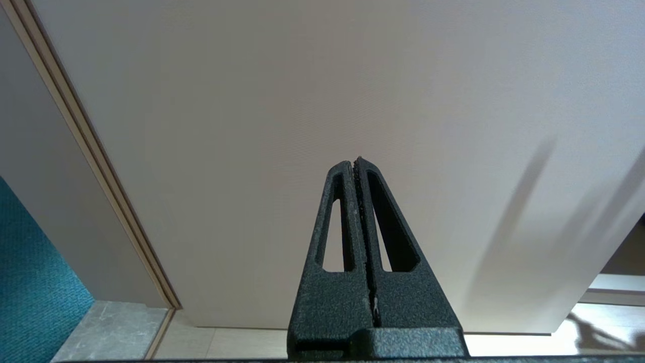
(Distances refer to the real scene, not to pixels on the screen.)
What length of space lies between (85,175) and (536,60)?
0.77 m

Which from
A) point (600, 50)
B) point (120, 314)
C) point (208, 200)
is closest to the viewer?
point (600, 50)

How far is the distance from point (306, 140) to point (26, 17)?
1.369 ft

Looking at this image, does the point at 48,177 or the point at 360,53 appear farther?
the point at 48,177

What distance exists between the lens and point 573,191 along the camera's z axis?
553 millimetres

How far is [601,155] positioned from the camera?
1.681 ft

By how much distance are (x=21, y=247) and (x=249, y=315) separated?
825 millimetres

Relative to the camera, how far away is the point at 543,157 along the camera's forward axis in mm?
516

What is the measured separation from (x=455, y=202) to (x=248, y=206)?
0.37 meters

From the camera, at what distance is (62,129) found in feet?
1.83

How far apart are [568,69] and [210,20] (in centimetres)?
47.8

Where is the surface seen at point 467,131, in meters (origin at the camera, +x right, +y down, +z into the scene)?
(0.219, -0.082, 0.494)

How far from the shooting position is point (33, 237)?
107.9 cm

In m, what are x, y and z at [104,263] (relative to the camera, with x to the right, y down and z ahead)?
(-0.531, 0.190, 0.791)

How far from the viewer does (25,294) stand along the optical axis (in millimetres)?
967

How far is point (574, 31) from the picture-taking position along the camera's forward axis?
40.5cm

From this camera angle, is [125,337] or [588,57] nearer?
[588,57]

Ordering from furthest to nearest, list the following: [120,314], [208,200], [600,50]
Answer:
[120,314]
[208,200]
[600,50]

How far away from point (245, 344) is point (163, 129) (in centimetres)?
56.5

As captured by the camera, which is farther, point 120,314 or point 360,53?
point 120,314

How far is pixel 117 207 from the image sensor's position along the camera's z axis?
64.1cm

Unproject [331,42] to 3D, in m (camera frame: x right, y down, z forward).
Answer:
(0.011, -0.187, 0.427)

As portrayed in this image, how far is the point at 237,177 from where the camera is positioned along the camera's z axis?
569 millimetres
